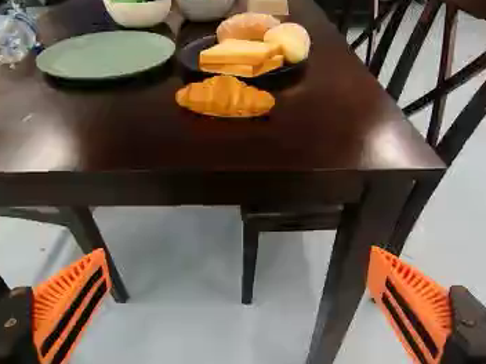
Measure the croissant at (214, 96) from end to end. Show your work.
Actual size: about 13.8 cm
Edges: (176, 96), (272, 96)
Size in the image = 272 - 176 = 96 px
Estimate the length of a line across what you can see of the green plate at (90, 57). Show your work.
Actual size: about 25.0 cm
Edges: (36, 63), (175, 48)
Size in the image = sqrt((175 - 36)^2 + (63 - 48)^2) = 140 px
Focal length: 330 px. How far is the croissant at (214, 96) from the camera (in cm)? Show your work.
Distance = focal length * actual size / size in the image = 330 * 13.8 / 96 = 47.4 cm
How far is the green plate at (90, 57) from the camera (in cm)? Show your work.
Distance = focal length * actual size / size in the image = 330 * 25.0 / 140 = 58.9 cm
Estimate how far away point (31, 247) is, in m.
1.147
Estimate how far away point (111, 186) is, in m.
0.392
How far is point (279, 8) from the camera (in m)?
0.776
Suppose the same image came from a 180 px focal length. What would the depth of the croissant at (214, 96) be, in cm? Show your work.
Distance = focal length * actual size / size in the image = 180 * 13.8 / 96 = 25.9 cm
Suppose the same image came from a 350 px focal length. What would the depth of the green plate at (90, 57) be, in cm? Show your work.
Distance = focal length * actual size / size in the image = 350 * 25.0 / 140 = 62.5 cm
